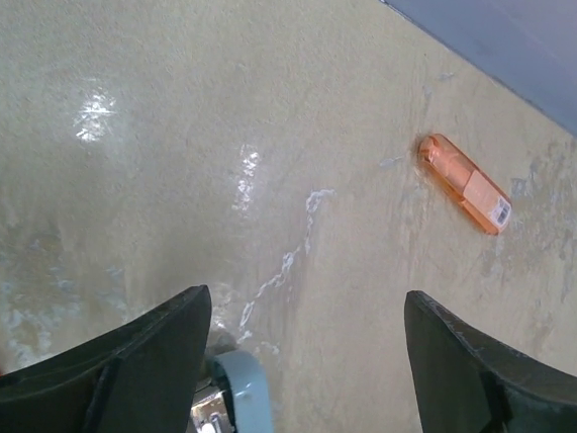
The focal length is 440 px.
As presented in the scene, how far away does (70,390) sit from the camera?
0.236 ft

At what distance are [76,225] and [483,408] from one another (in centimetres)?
15.7

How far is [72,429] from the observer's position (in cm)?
7.1

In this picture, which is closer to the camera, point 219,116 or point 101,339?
point 101,339

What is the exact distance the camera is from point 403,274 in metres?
0.253

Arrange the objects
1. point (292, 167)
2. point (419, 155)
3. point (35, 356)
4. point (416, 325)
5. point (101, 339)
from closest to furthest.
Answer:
point (101, 339) → point (416, 325) → point (35, 356) → point (292, 167) → point (419, 155)

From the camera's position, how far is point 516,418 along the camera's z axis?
0.190 ft

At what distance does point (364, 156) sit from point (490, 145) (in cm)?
10.4

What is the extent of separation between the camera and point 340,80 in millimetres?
221

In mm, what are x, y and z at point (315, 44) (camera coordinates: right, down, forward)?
(14, -84, 213)

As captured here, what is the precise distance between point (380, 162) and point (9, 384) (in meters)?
0.198

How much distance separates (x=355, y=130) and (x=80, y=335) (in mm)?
157

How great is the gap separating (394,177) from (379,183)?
0.011 meters

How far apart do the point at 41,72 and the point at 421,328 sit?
0.158 metres

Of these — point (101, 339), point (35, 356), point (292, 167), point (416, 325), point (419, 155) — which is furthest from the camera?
point (419, 155)

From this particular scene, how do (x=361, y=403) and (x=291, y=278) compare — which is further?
(x=361, y=403)

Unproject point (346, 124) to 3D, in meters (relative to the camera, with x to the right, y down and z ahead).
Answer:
(0.030, -0.047, 0.225)

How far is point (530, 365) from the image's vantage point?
79mm

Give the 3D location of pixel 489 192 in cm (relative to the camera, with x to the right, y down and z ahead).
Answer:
(12.5, -1.5, 26.0)

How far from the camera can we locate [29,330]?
171mm

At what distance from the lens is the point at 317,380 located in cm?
23.1

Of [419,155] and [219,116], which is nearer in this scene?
[219,116]

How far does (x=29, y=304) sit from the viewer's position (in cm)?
17.0
